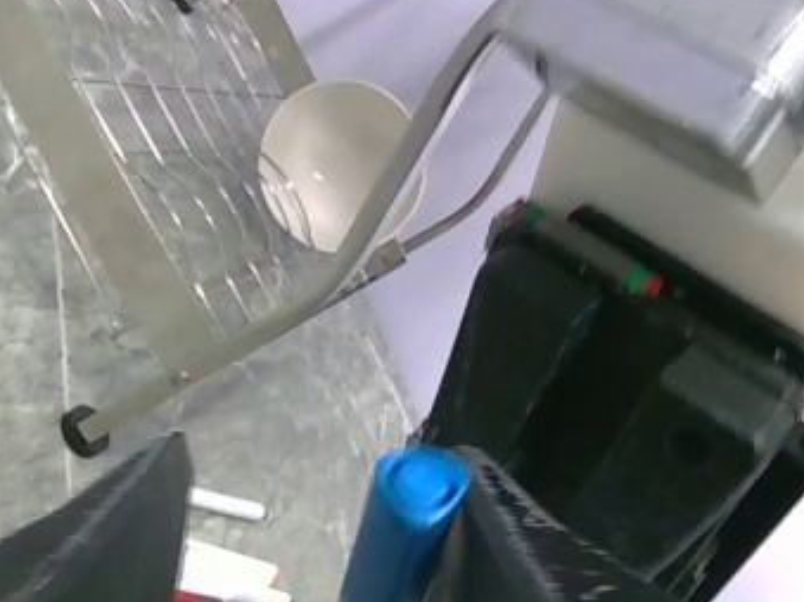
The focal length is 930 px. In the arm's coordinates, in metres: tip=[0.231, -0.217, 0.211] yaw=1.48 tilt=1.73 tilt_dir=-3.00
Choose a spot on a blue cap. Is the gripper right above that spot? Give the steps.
Blue cap: pixel (420, 487)
Spot straight below the gripper: (315, 462)
Error right in the picture ≈ -0.006 m (measured in the arm's xy plane; from this camera angle, the point appears right of the landing spot)
Error up in the picture ≈ -0.024 m
Picture right, in the arm's axes = (cos(yaw), sin(yaw)) = (cos(1.48), sin(1.48)) = (0.091, 0.996)
Picture up, in the arm's axes = (-sin(yaw), cos(yaw)) = (-0.996, 0.091)
Move = error right × picture right + error up × picture up = -0.006 × (0.091, 0.996) + (-0.024) × (-0.996, 0.091) = (0.023, -0.008) m
Target = tip + move = (0.231, -0.217) + (0.023, -0.008) = (0.254, -0.225) m
Distance to move = √(0.023² + (-0.008)²) = 0.024 m
Lined up (within 0.02 m)? 0.024 ≥ 0.02, so no
